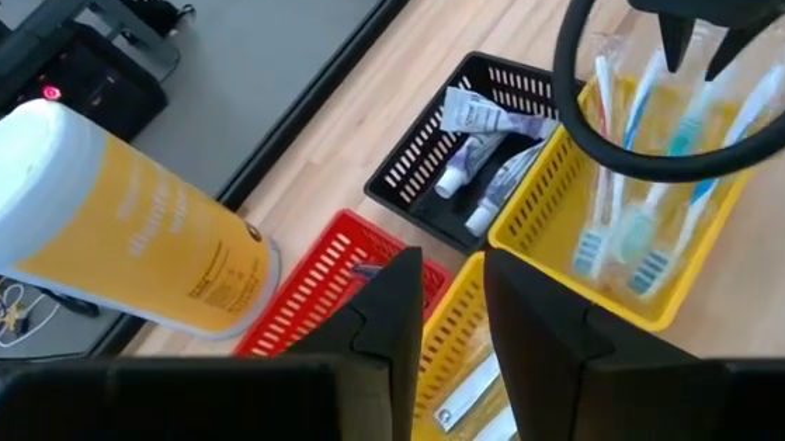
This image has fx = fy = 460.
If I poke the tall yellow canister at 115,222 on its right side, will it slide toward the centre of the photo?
no

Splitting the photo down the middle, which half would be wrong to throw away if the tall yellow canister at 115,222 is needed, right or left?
left

